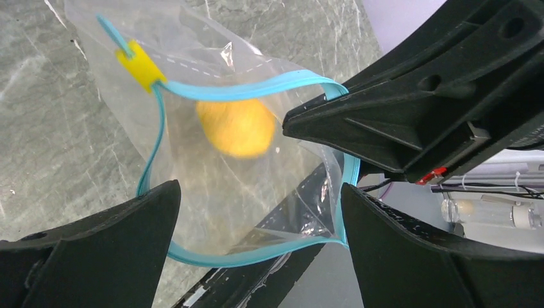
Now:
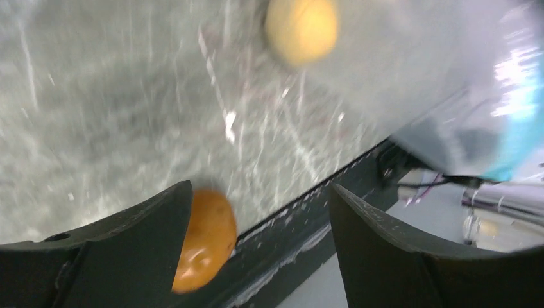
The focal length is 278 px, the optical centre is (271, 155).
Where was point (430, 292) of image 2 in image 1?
on the gripper
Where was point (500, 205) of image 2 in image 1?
[463, 184]
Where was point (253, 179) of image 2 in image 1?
[206, 224]
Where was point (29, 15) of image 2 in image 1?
out of view
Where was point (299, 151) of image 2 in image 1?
[245, 189]
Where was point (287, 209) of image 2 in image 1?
[245, 242]
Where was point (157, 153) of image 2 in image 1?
hidden
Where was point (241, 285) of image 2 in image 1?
out of view
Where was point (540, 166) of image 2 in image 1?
hidden
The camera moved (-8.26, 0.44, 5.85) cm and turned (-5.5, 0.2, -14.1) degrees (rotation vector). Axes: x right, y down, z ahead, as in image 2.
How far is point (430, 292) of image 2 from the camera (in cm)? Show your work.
Same point in image 1: it moves with the camera, so can't triangulate
Depth ≈ 5.7 cm
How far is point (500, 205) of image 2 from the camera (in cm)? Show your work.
Same point in image 1: (463, 184)
Lens distortion: small
With the camera's turn undone = (463, 184) rotated by (5.5, -0.2, 14.1) degrees = (450, 202)
Shift in x = 450 - 500 = -50 px
Pixels from centre = 450 - 271 = 179 px
Depth = (focal length * move right - pixels from centre * move ahead) / shift = (278 * (-8.26) - 179 * 5.85) / (-50) = (-2296.28 - 1047.15) / (-50) = -3343.43 / (-50) = 66.9 cm
